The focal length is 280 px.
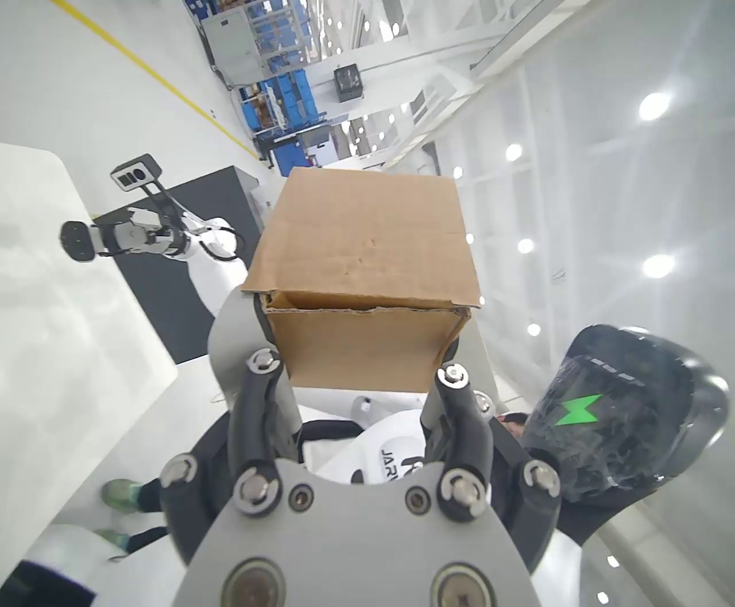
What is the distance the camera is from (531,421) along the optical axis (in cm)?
36.8

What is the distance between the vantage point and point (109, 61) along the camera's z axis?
179.7cm

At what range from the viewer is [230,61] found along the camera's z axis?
15.601 feet

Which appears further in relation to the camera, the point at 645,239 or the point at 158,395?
the point at 645,239

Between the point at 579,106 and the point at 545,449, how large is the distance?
27.121ft

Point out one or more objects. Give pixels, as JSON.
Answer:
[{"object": "carton", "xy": [362, 248]}]

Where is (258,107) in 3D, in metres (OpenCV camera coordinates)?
(-2.412, -4.834, 6.419)

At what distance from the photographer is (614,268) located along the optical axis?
5979mm

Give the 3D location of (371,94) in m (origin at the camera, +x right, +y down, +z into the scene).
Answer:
(0.366, -5.824, 7.305)

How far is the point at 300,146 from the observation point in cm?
743.8

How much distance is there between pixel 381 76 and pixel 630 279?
25.701ft

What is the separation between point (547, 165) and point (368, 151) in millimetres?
5430

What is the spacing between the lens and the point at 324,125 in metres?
7.299

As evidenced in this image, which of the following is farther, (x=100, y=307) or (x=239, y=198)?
(x=239, y=198)

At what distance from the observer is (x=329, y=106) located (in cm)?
720.8

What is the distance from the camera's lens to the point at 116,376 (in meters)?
0.555

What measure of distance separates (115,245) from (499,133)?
1023.8cm

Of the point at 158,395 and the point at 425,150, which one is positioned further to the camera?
the point at 425,150
